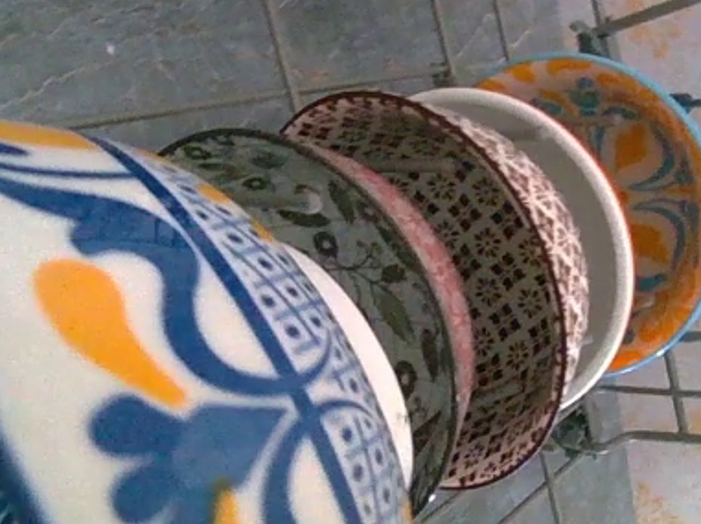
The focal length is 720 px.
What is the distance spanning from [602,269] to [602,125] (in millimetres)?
67

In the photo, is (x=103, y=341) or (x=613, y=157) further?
(x=613, y=157)

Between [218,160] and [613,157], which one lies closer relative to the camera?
[218,160]

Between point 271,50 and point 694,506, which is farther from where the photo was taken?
point 694,506

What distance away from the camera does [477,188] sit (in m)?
0.174

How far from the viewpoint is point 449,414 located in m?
0.158

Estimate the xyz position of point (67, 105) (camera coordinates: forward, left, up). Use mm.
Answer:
(243, 92, 51)

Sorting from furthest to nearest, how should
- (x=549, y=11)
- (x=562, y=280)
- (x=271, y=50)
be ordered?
(x=549, y=11) > (x=271, y=50) > (x=562, y=280)

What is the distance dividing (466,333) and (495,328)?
11 millimetres

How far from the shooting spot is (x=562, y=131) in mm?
210

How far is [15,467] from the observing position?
0.048 meters

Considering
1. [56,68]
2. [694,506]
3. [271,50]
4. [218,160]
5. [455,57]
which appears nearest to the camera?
[218,160]

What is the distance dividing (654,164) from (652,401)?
30.6 cm

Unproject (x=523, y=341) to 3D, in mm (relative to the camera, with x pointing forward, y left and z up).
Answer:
(174, -43, -19)

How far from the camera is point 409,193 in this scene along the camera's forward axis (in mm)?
189

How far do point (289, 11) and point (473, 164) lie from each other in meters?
0.166

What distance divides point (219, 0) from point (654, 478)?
434mm

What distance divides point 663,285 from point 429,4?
0.196 meters

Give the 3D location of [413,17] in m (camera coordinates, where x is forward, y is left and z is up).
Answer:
(0.358, -0.031, 0.120)

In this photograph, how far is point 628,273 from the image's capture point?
207 millimetres

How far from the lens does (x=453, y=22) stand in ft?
1.240

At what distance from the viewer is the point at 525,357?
0.175m

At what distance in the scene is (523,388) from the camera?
179 mm
